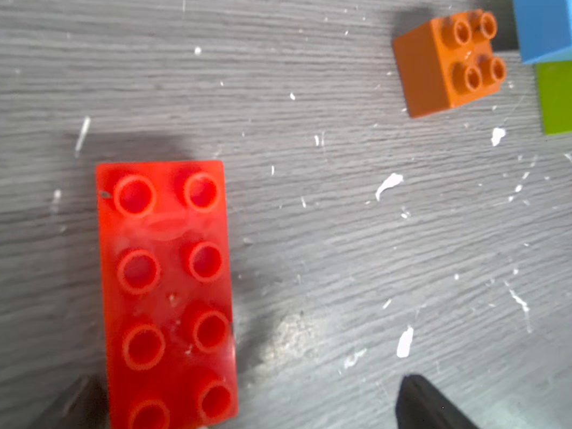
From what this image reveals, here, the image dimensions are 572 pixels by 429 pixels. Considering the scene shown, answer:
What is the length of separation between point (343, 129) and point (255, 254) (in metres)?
0.06

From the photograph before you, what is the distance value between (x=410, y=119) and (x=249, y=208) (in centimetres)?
8.2

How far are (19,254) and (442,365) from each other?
0.16 meters

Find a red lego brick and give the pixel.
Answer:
[170, 301]

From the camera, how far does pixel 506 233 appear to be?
7.48 inches

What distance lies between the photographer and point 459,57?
0.14m

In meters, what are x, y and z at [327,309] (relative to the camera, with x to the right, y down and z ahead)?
(0.014, 0.032, 0.134)

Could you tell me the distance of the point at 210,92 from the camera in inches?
4.31

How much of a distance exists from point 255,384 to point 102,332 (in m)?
0.05

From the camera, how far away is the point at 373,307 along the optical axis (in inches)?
5.74

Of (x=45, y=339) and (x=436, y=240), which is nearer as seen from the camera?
(x=45, y=339)

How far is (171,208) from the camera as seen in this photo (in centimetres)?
8.2

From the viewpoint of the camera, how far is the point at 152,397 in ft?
0.26

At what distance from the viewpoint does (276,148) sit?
0.12 meters

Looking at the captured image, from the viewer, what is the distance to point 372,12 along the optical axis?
0.474 feet

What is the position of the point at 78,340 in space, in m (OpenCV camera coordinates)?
(-0.055, 0.031, 0.090)

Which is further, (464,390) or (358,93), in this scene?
(464,390)

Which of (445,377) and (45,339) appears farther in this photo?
(445,377)
